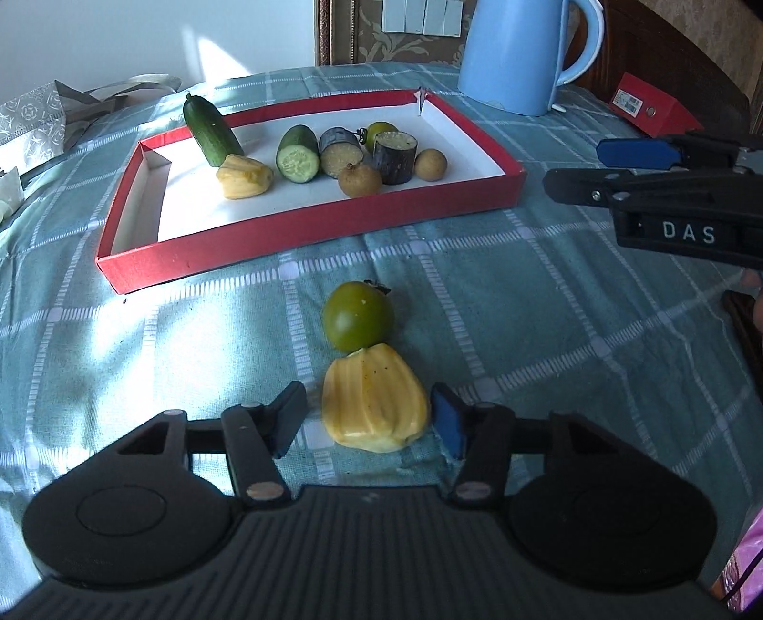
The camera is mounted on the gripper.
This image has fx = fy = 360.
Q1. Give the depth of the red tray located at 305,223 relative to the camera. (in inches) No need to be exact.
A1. 8 inches or so.

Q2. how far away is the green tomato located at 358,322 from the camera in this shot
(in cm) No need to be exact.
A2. Somewhere near 17 centimetres.

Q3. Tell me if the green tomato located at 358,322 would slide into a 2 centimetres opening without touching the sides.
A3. Nope.

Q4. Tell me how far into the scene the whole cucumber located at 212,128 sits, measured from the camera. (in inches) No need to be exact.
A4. It's about 10 inches away.

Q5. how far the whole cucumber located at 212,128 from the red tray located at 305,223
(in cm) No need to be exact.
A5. I'd say 14 centimetres.

